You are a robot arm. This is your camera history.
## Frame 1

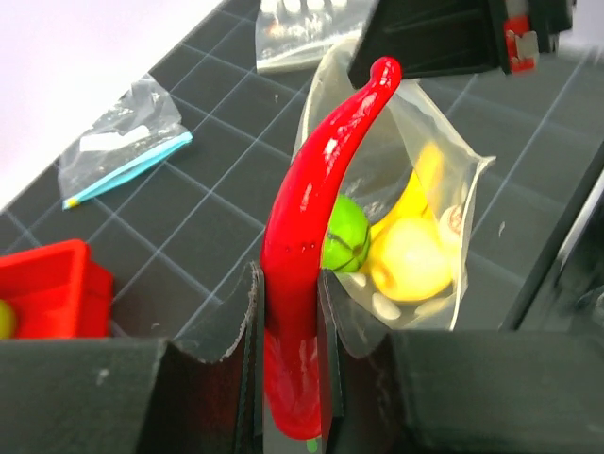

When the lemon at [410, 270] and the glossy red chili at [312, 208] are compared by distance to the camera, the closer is the glossy red chili.
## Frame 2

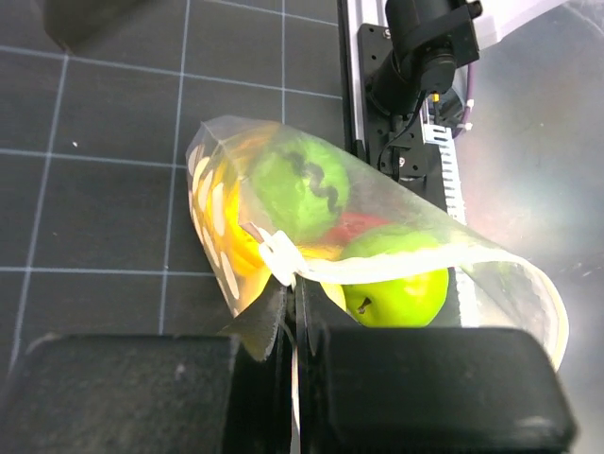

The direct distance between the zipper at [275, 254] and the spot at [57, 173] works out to 12.0 inches.
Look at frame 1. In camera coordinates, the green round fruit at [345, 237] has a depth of 12.3 inches.
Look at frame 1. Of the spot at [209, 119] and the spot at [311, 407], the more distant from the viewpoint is the spot at [209, 119].
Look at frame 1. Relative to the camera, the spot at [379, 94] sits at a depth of 4.6 inches.
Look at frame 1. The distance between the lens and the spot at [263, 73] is 24.2 inches.
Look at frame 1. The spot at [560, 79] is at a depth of 19.4 inches.
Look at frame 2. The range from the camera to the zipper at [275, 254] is 4.7 inches.
